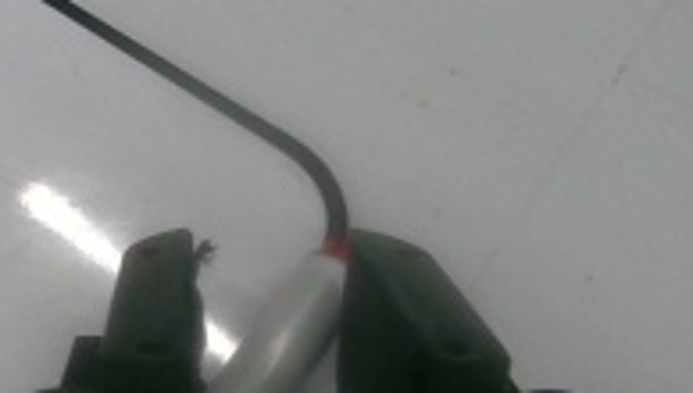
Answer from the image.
Find the distance between point column 333, row 112 and the camera. Report lengths in millimetres.
about 151 millimetres

Pick the farther one: point column 48, row 294 or point column 587, row 280.
point column 587, row 280

Where along the depth axis is point column 119, row 66, counting from the camera? Report lengths in millimetres.
about 144 millimetres

So how far away from us is point column 476, row 262 in this picture? Report lengths in millimetres.
about 138 millimetres

Need depth of point column 44, row 101 from the camera. Report lengths in millimetres.
about 135 millimetres

What's the distance from my viewpoint to point column 555, row 162? Report lengths in millimetres.
about 154 millimetres

how far between point column 48, row 294 and point column 476, row 262
Report lengths in millimetres.
about 72 millimetres

